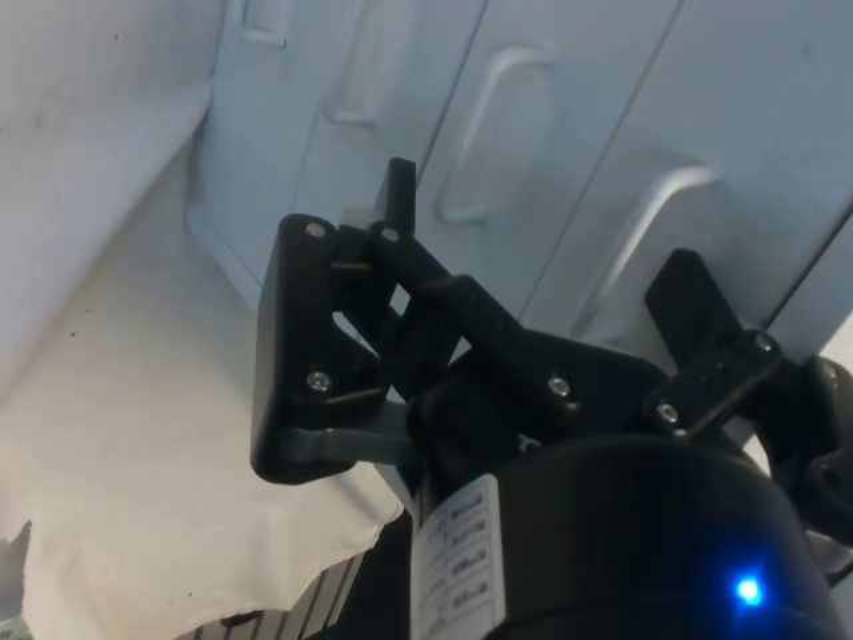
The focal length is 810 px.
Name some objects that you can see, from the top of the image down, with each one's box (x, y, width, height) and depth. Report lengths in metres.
white cloth: [0, 0, 225, 393], 0.416 m
white cloth: [0, 160, 400, 480], 0.605 m

